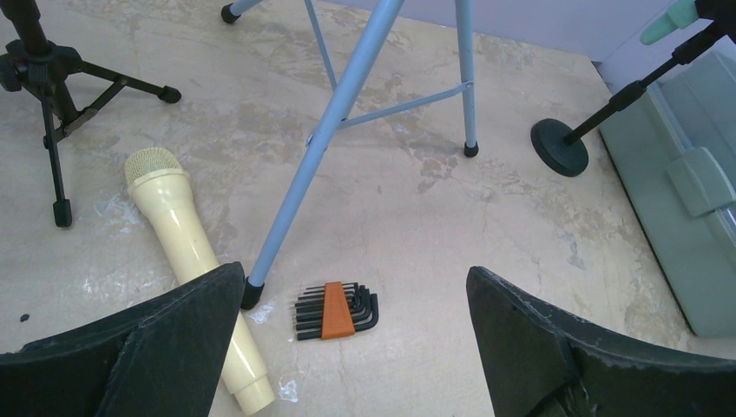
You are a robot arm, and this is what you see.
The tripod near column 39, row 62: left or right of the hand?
left
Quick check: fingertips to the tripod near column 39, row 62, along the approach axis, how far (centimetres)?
about 17.1 cm
